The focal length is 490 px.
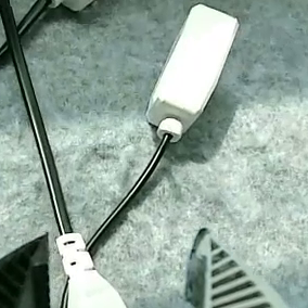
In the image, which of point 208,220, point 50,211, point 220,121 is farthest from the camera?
point 220,121

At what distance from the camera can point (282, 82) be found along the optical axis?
25.2cm

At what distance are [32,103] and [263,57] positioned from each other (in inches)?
4.77

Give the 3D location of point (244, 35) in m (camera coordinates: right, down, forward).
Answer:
(0.044, -0.059, 0.259)

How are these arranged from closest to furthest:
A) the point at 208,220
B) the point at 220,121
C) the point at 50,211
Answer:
the point at 50,211 < the point at 208,220 < the point at 220,121

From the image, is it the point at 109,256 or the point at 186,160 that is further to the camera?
the point at 186,160

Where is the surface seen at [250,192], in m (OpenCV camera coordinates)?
(0.040, 0.016, 0.214)

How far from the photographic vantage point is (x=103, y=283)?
16.1cm

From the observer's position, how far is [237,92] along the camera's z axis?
0.785ft

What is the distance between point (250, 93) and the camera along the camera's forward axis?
241mm

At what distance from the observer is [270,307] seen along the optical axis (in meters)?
0.10

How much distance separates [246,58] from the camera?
0.25 metres

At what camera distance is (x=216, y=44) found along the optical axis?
0.712 feet

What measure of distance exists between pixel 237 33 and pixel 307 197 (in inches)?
3.52

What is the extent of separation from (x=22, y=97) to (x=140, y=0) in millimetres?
86

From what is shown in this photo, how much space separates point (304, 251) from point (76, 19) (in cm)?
14.3

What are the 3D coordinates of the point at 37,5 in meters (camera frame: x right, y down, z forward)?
(-0.053, -0.067, 0.220)

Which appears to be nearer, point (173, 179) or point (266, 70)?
point (173, 179)

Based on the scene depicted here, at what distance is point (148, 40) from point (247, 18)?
0.06 m

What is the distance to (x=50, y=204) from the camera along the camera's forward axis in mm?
182

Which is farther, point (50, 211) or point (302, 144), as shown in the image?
point (302, 144)

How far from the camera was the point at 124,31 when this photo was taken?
0.24 meters

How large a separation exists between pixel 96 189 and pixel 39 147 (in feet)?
0.09
